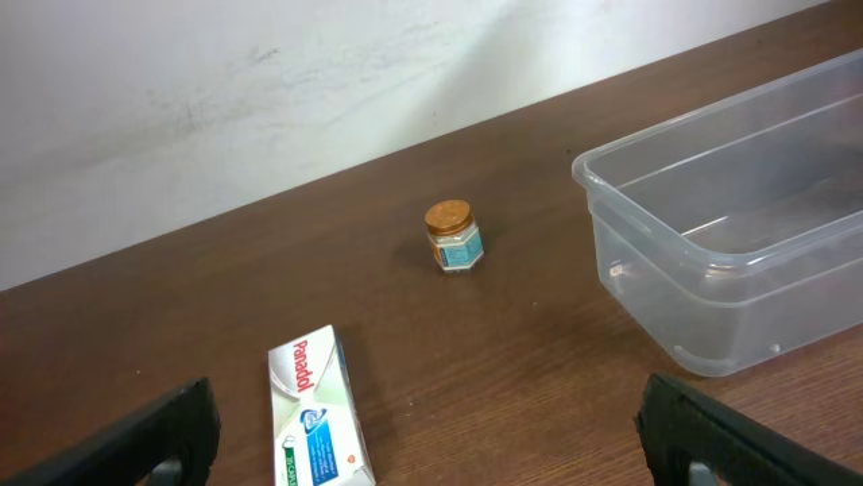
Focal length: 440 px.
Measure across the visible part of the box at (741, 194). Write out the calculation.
Physical size ≈ 15.9 cm
Endpoints: (709, 105), (798, 346)
Size in the image = √((798 - 709)² + (346 - 105)²) = 257 px
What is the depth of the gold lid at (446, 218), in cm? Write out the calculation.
Physical size ≈ 3.8 cm
Endpoints: (426, 225), (470, 210)
Size in the image = √((470 - 426)² + (225 - 210)²) = 46 px
Distance from the camera = focal length · physical size / size in the image = 440 · 3.8 / 46 = 36.3 cm
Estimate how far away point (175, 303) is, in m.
0.456
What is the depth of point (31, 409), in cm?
38.0
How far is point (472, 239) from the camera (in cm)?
37.0
